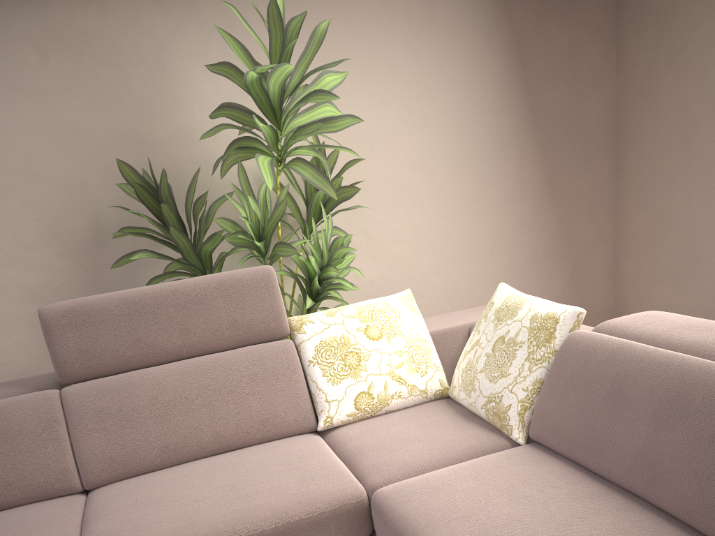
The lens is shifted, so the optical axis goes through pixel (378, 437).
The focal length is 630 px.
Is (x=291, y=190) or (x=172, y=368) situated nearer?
(x=172, y=368)

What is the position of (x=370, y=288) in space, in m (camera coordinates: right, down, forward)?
(-0.04, -0.78, 3.31)

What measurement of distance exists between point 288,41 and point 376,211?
3.60 feet

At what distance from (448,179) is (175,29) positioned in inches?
55.5

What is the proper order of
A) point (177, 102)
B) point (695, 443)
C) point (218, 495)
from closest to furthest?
point (695, 443), point (218, 495), point (177, 102)

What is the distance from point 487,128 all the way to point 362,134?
68 cm

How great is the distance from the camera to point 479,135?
325 centimetres

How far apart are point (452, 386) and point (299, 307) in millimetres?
1243

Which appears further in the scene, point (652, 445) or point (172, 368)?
point (172, 368)

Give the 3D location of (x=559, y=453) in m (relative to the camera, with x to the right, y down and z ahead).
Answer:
(0.51, 0.05, 1.79)

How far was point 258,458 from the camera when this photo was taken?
2.05 metres

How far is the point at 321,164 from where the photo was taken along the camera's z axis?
2.72 meters

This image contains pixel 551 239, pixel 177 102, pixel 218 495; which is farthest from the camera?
pixel 551 239

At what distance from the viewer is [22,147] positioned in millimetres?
2611

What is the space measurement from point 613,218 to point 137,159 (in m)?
2.58

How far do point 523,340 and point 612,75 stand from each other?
2.34 metres

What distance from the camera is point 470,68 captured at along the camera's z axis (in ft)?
10.3

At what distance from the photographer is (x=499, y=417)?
6.46ft

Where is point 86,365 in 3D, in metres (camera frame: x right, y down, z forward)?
(-0.96, -0.23, 2.07)

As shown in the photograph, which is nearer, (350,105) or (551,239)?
(350,105)

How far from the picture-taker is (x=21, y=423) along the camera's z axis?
6.51 ft

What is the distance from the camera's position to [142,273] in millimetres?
2913

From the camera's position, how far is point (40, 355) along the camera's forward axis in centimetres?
287
